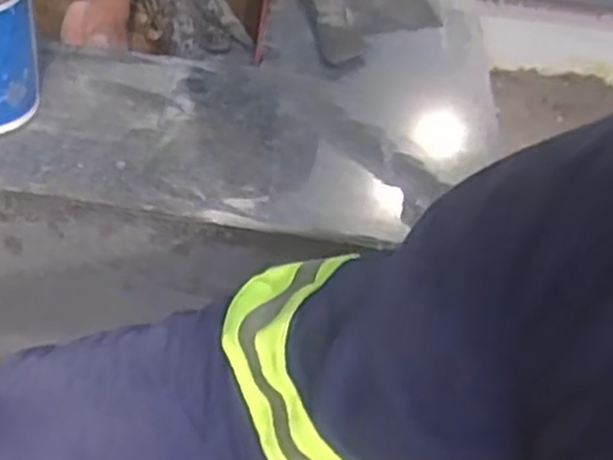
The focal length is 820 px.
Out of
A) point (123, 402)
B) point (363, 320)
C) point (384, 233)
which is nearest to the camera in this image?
point (363, 320)

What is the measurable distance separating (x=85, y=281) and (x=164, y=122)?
0.496 feet

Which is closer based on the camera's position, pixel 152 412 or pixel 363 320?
pixel 363 320

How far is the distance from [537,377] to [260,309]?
15.3cm

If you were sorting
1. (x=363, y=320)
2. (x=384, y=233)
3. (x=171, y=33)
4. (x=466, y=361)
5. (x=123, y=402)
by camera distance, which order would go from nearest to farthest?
1. (x=466, y=361)
2. (x=363, y=320)
3. (x=123, y=402)
4. (x=384, y=233)
5. (x=171, y=33)

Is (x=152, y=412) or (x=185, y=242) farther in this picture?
(x=185, y=242)

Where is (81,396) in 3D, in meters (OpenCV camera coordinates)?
(-0.112, 0.083, 0.403)

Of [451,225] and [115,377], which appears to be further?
[115,377]

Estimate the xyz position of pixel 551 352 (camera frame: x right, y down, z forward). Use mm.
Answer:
(76, 38, 275)

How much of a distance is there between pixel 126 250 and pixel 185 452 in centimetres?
26.4

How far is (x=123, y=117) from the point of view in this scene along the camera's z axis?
69.0 cm

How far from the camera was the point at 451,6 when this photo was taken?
876 mm

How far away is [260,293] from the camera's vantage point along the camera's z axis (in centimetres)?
41.9

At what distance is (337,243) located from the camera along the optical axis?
62.1 cm

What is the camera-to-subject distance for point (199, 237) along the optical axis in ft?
2.056

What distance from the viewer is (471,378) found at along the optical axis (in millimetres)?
301

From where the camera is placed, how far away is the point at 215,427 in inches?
16.30

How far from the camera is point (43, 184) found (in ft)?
2.005

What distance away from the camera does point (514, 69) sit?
243.9 cm

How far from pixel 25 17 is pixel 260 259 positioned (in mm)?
264

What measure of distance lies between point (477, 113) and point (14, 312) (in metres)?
0.465

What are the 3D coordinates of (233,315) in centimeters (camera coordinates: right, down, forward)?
(-3.6, 4.2, 40.7)

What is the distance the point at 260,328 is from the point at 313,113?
1.223 feet
